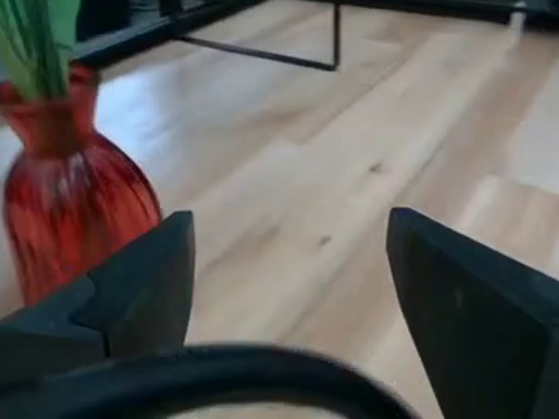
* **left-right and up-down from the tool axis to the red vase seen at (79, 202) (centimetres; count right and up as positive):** -6.9, -2.3
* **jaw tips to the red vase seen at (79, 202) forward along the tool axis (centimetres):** 6.0
